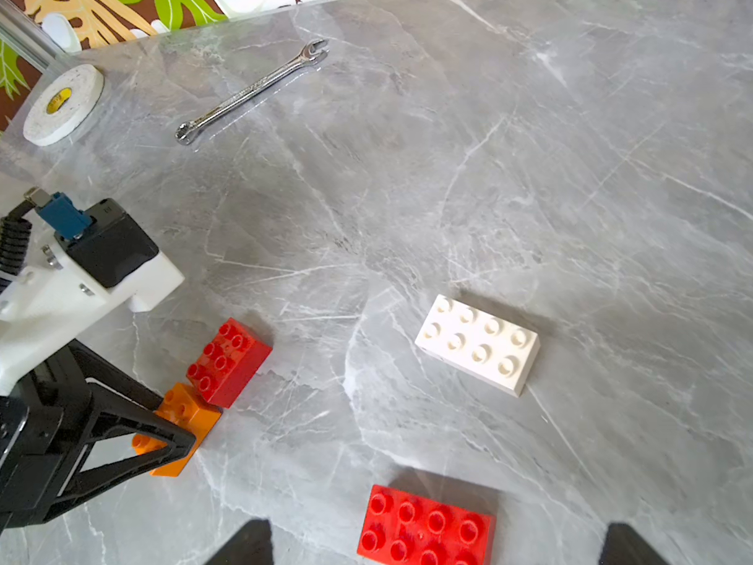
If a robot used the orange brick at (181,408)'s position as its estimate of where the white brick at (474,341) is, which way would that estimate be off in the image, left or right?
Left.
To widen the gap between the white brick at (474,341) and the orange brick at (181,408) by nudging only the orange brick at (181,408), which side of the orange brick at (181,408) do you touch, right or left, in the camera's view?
Right.
